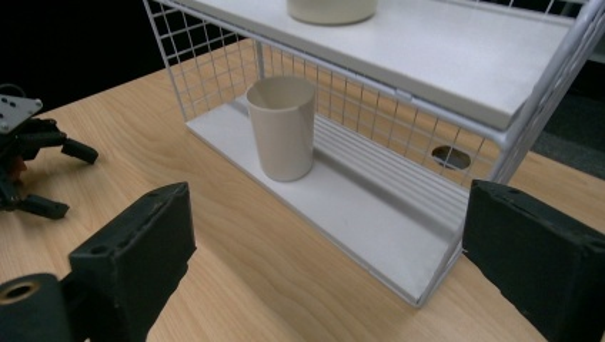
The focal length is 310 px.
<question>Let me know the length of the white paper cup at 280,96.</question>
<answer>0.115 meters</answer>
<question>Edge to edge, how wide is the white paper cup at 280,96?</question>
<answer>0.063 meters</answer>
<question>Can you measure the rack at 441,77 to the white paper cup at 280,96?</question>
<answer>0.213 meters</answer>
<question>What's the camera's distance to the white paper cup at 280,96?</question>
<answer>0.354 meters</answer>
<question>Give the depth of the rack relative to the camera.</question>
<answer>0.170 meters</answer>
